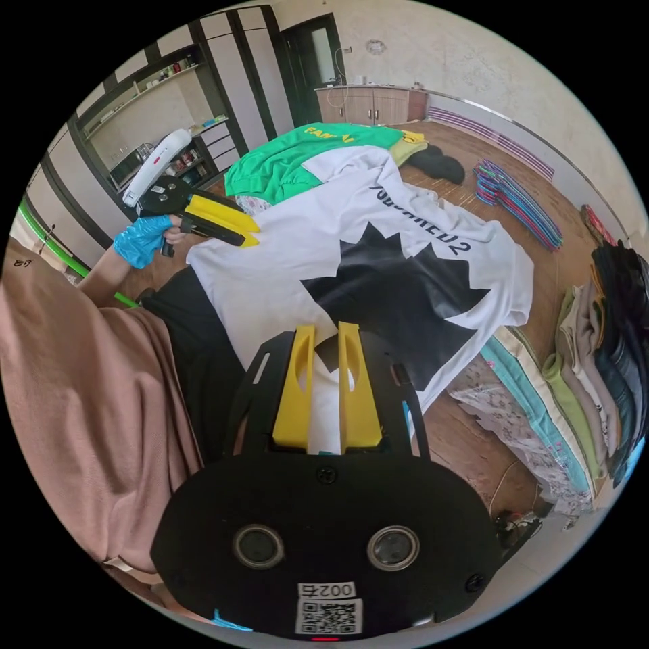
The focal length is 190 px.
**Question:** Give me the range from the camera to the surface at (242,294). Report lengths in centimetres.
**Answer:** 28.5

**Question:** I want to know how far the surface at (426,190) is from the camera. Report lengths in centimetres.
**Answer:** 40.1

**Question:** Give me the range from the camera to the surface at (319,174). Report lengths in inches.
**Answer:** 16.9

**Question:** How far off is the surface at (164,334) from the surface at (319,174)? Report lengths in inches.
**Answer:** 21.3

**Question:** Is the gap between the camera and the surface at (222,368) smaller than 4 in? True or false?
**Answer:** false

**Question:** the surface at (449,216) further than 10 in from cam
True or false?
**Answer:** true

